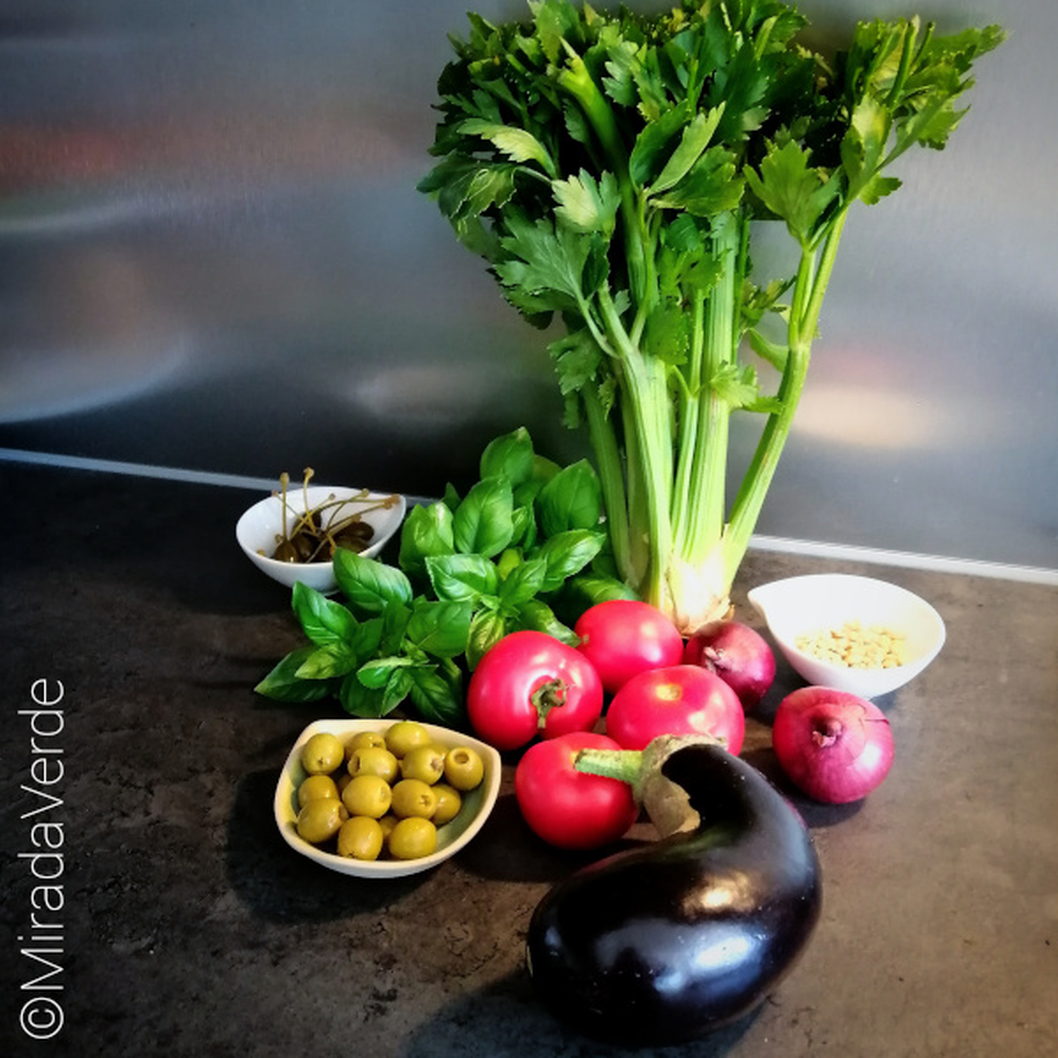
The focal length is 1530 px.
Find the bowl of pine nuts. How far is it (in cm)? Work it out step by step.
Pixel: (850, 630)
Edge pixels: (750, 603), (938, 651)
Size in the image = √((938 − 750)² + (651 − 603)²) = 194 px
True size ≈ 11.8 cm
Depth = focal length × true size / size in the image = 1530 × 11.8 / 194 = 93.1 cm
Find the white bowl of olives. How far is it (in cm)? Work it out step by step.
Pixel: (385, 796)
Edge pixels: (275, 803), (498, 787)
Size in the image = √((498 − 275)² + (803 − 787)²) = 224 px
True size ≈ 11.6 cm
Depth = focal length × true size / size in the image = 1530 × 11.6 / 224 = 79.2 cm
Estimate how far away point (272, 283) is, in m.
1.102
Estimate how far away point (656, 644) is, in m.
0.887
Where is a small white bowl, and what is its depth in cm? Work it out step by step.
Pixel: (445, 833)
Edge pixels: (275, 803), (494, 801)
Size in the image = √((494 − 275)² + (803 − 801)²) = 219 px
True size ≈ 11.4 cm
Depth = focal length × true size / size in the image = 1530 × 11.4 / 219 = 79.6 cm
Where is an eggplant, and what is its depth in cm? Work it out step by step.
Pixel: (681, 916)
Edge pixels: (568, 1021), (794, 810)
Size in the image = √((794 − 568)² + (1021 − 810)²) = 309 px
True size ≈ 14.0 cm
Depth = focal length × true size / size in the image = 1530 × 14.0 / 309 = 69.3 cm
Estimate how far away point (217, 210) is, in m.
1.092
